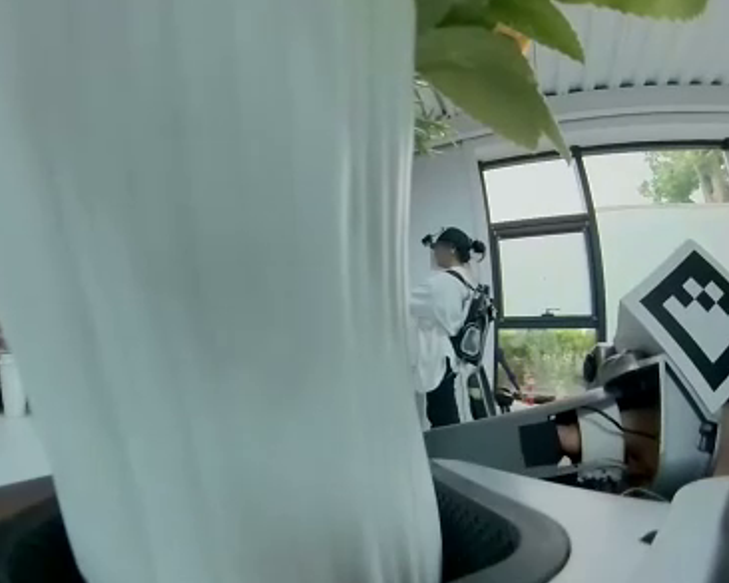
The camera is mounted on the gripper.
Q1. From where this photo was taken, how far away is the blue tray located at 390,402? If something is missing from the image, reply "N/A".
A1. N/A

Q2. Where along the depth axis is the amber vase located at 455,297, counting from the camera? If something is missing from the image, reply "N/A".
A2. N/A

